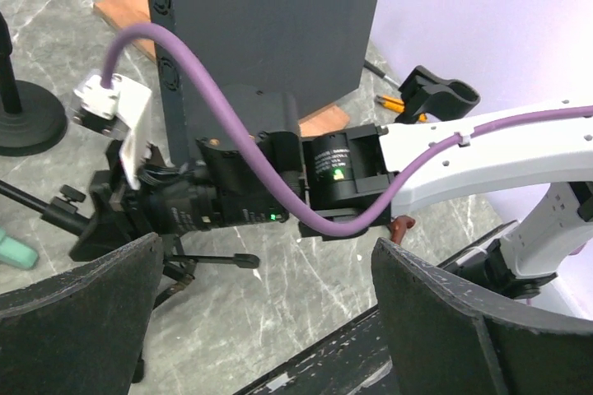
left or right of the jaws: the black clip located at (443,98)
right
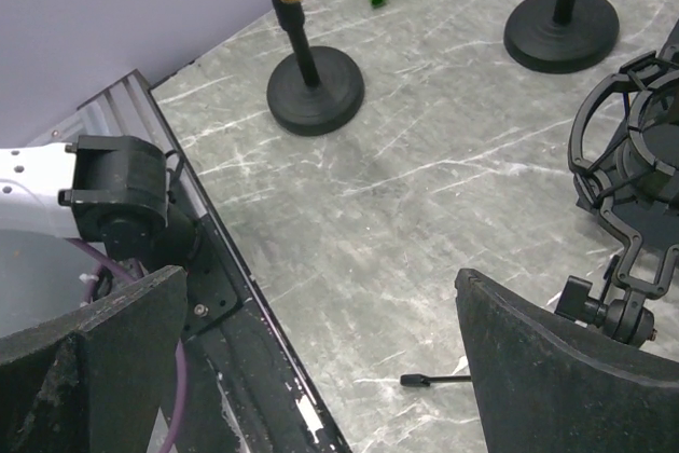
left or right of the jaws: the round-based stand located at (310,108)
left
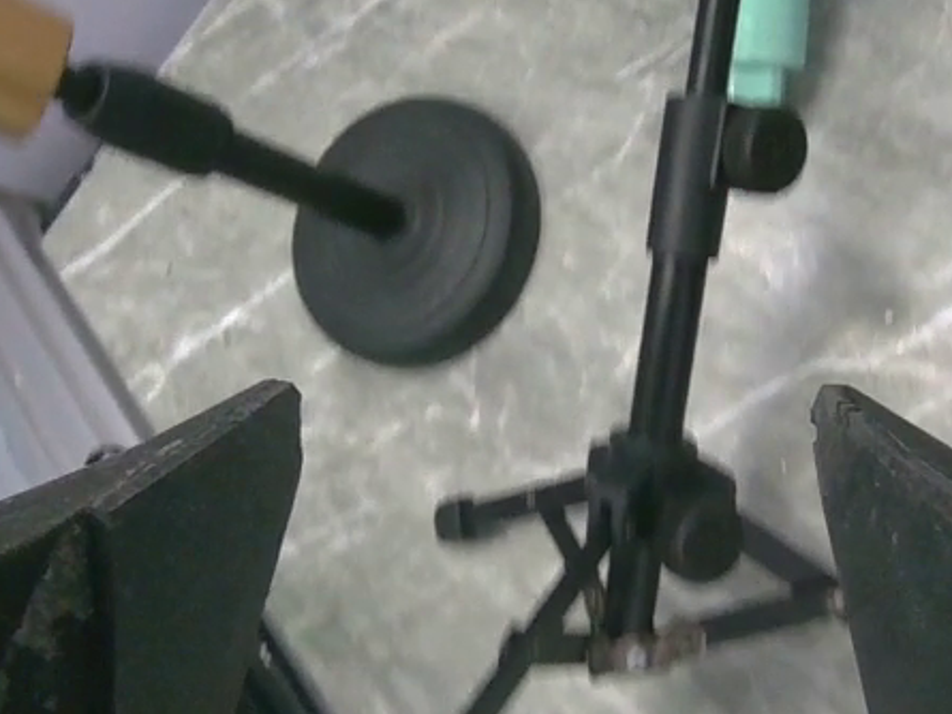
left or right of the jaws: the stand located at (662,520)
right
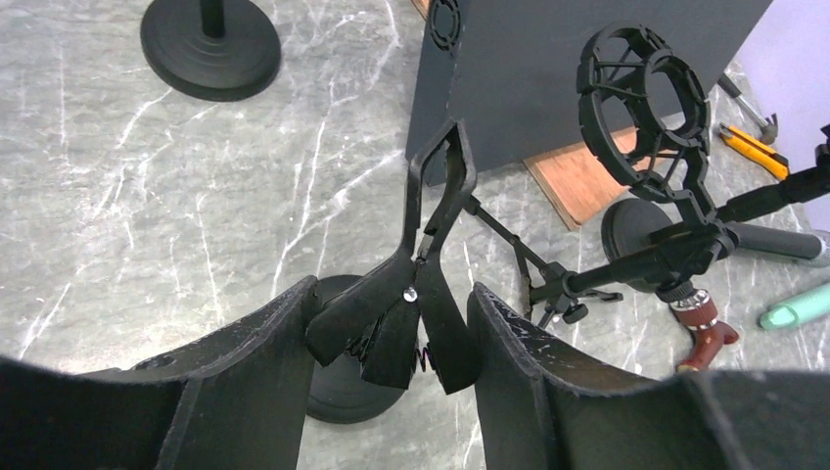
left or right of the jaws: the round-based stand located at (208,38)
left
